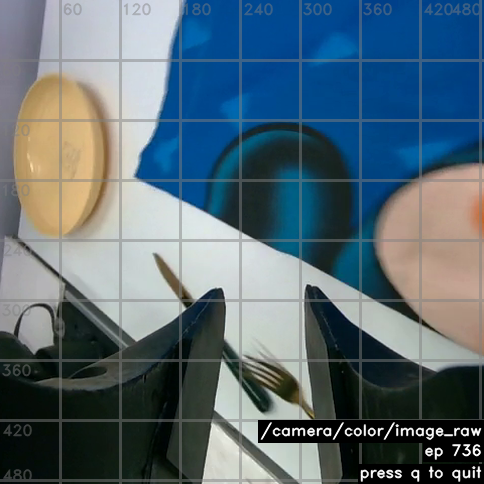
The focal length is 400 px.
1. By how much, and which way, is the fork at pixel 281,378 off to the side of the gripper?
0.8 centimeters right or so.
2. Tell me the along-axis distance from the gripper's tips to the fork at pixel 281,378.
Around 4.5 centimeters to go.
